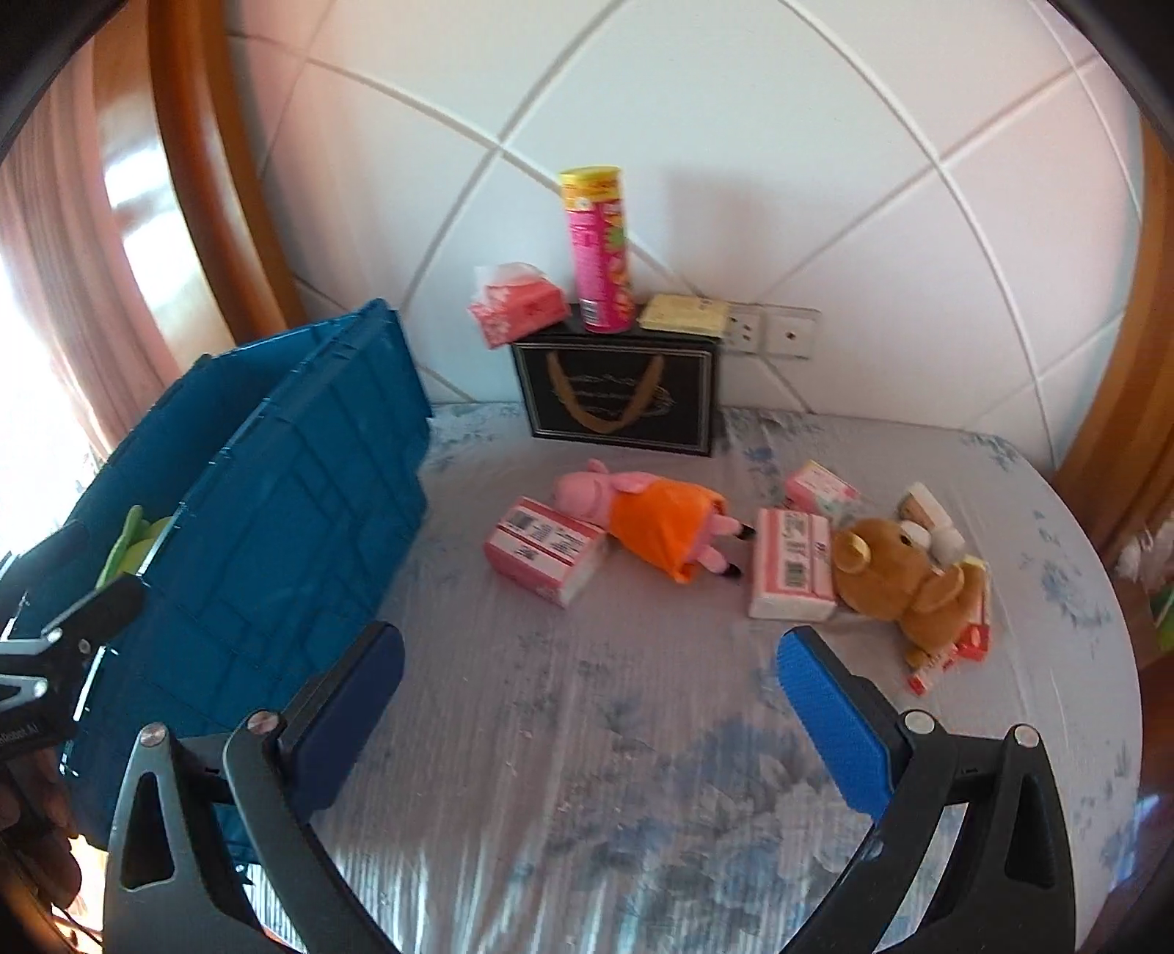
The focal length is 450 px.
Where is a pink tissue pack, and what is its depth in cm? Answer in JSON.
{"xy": [547, 551], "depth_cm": 48.6}
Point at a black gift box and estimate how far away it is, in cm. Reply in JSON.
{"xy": [616, 400], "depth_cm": 59.9}
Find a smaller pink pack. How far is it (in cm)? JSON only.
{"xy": [821, 487], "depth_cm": 50.0}
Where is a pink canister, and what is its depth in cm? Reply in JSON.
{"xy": [599, 253], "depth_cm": 46.1}
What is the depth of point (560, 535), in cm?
49.8
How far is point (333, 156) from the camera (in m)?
0.487
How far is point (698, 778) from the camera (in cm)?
34.5
